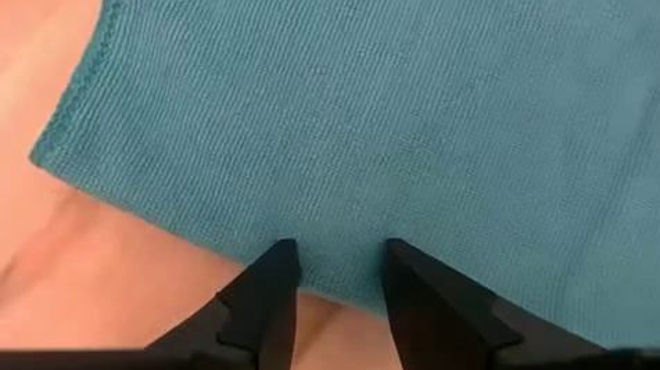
The gripper-frame vertical offset from the gripper line to the cloth seen at (452, 90) comes out to 39 mm up.
Moving straight along its axis, the tool tip reaches the level of the cloth seen at (452, 90) after 21 mm.
Compared with the jaws, the cloth seen at (452, 90) is off to the right.
